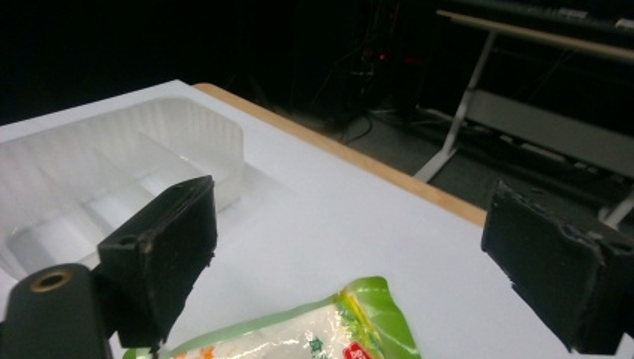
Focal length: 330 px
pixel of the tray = (x=97, y=180)
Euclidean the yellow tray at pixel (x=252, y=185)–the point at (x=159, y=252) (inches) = No yellow tray in this image
